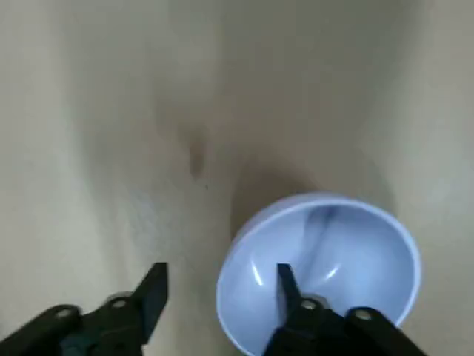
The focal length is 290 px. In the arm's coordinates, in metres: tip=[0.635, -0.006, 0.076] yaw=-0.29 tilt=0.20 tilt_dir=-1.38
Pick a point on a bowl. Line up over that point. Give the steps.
Bowl: at (351, 255)
Where the gripper would land: (220, 212)
Error right in the image ≈ 0.108 m
Error up in the image ≈ -0.036 m
Image right, in the arm's axes = (cos(yaw), sin(yaw)) = (cos(-0.29), sin(-0.29)) = (0.958, -0.286)
Image up, in the arm's axes = (-sin(yaw), cos(yaw)) = (0.286, 0.958)
Move = error right × image right + error up × image up = 0.108 × (0.958, -0.286) + (-0.036) × (0.286, 0.958) = (0.093, -0.065) m
New position = tip + move = (0.635, -0.006) + (0.093, -0.065) = (0.728, -0.071) m
Length of the move = √(0.093² + (-0.065)²) = 0.113 m
Lined up already (within 0.02 m)? 0.113 ≥ 0.02, so no
